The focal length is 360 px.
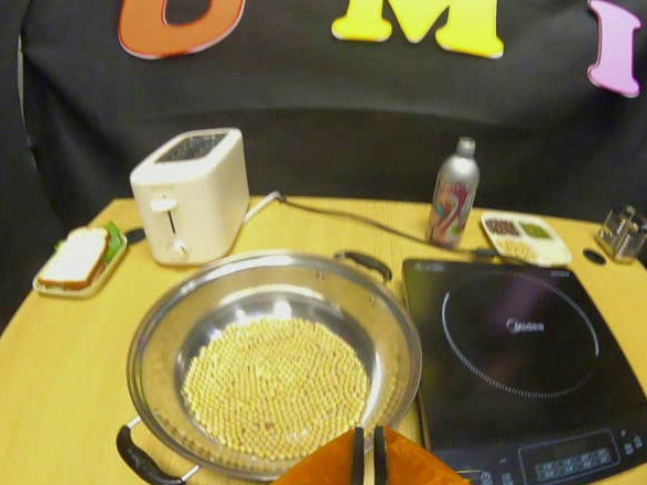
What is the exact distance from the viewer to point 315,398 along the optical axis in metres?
0.299

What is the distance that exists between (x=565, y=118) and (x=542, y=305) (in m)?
0.521

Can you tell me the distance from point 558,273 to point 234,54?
701 mm

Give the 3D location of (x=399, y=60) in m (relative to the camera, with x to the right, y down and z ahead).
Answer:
(0.127, -0.403, 0.584)

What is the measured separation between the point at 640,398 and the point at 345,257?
434 millimetres

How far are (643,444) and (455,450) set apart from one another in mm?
209

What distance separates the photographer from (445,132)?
25.92 inches

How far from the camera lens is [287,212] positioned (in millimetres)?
618

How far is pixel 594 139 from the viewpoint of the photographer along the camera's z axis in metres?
0.574

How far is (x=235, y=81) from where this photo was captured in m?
0.609

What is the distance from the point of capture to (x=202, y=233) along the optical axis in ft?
1.497

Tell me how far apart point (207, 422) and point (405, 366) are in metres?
0.192

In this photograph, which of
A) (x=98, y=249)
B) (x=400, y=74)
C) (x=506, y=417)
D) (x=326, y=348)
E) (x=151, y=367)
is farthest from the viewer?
(x=400, y=74)

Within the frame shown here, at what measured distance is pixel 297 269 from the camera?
1.249 feet

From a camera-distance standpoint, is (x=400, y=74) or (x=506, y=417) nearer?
(x=506, y=417)

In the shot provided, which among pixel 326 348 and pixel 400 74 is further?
pixel 400 74

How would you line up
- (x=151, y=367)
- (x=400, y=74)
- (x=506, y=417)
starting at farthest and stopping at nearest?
1. (x=400, y=74)
2. (x=151, y=367)
3. (x=506, y=417)

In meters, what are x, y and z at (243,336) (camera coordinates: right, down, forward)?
(-0.091, 0.114, 0.368)

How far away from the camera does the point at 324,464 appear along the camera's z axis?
3.72 inches

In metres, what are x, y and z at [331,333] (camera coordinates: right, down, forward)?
(0.007, 0.111, 0.369)

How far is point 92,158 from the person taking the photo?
66.3cm

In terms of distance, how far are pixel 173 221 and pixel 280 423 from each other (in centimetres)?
31.1

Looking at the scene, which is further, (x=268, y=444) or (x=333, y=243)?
(x=333, y=243)
